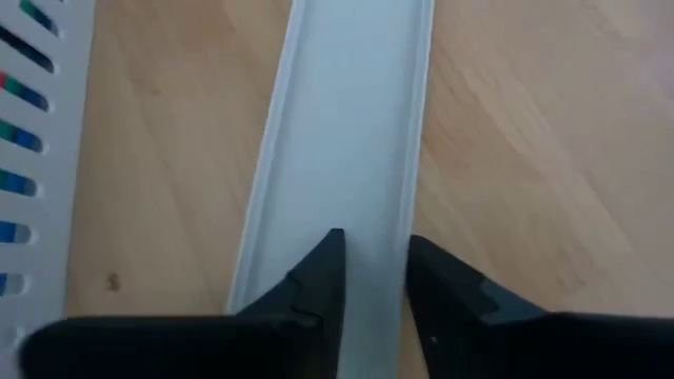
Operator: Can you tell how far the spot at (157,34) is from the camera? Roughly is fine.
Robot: 105 mm
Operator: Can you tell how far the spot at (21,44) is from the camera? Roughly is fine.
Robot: 107 mm
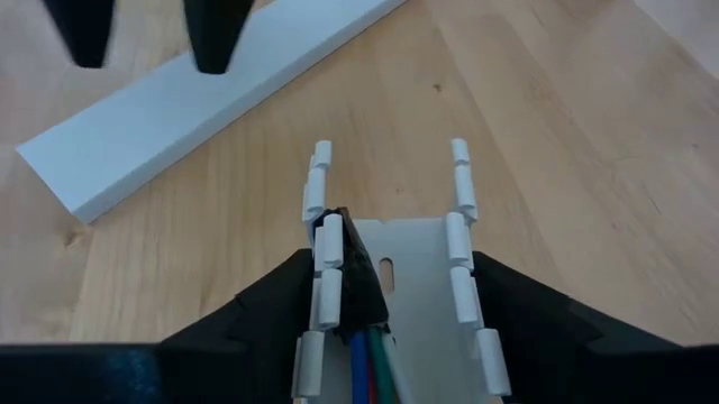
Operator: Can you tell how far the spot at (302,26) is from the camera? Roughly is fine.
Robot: 177 mm
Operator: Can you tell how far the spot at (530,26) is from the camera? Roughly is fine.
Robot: 180 mm
